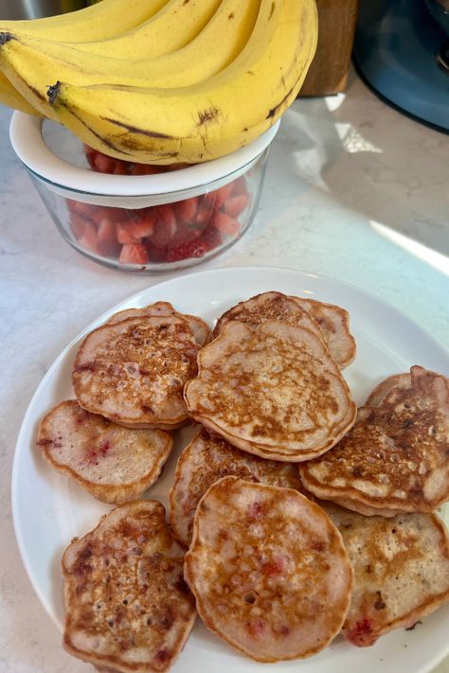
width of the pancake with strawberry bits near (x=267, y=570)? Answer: 9.8 centimeters
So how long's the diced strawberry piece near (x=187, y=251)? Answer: 2.7 centimeters
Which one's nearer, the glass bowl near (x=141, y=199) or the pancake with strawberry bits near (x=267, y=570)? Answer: The pancake with strawberry bits
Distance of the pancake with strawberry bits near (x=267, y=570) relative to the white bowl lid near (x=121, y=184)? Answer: 23.4 centimeters
